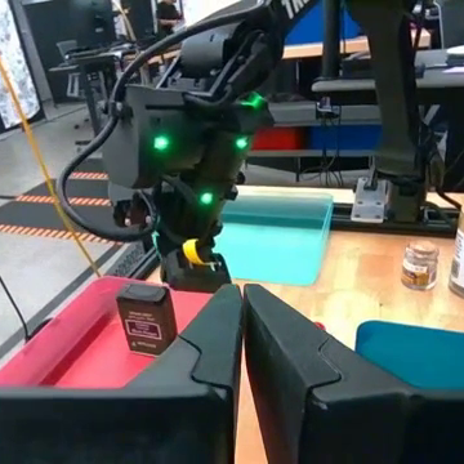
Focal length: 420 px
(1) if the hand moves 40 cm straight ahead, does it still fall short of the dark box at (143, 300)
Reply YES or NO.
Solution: NO
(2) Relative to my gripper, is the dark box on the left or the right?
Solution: left
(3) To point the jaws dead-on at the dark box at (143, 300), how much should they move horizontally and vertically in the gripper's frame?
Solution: left 7.4 cm, then down 16.8 cm
